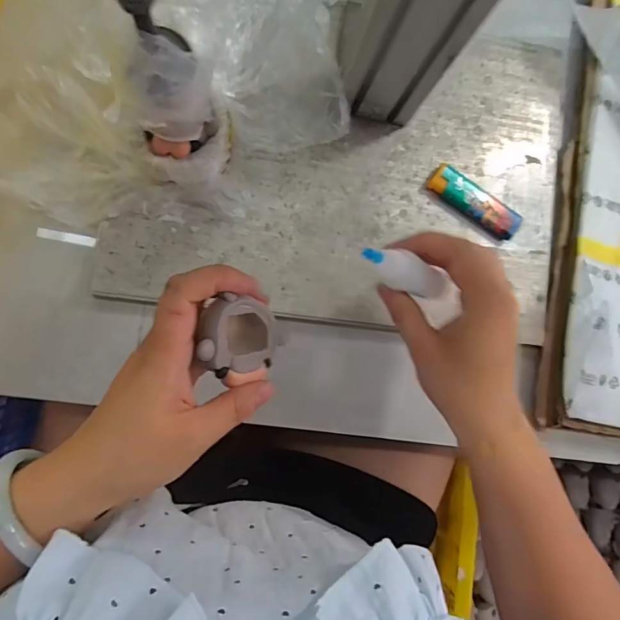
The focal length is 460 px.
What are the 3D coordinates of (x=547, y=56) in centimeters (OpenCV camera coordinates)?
(19.9, -21.2, 39.0)

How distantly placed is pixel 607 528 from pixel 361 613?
0.56m

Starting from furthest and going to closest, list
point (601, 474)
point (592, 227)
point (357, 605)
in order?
point (601, 474) → point (592, 227) → point (357, 605)

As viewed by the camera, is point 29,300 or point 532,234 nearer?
point 29,300

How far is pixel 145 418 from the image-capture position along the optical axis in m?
0.21

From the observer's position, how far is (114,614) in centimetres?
18.6

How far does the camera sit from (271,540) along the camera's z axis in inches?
11.47

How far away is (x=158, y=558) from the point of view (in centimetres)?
22.7

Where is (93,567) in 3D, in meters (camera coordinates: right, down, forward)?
(-0.096, 0.114, 0.206)

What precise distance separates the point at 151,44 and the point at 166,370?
158 mm

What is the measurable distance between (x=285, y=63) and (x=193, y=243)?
14.5cm

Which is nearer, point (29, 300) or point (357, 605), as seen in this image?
point (357, 605)

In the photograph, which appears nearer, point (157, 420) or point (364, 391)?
point (157, 420)

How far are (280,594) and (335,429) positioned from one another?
0.479 ft

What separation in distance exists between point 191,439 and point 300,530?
124 millimetres

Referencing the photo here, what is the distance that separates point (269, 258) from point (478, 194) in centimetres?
17.0

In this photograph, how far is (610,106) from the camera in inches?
15.36

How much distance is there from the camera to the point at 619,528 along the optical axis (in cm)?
61.5

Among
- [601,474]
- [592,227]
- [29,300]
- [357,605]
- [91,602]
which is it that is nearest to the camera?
[91,602]

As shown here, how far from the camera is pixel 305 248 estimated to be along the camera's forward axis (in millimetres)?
351

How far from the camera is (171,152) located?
0.991 ft

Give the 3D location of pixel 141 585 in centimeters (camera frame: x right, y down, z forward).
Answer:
(-7.3, 12.0, 20.2)

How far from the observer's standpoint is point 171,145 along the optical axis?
30.1 cm
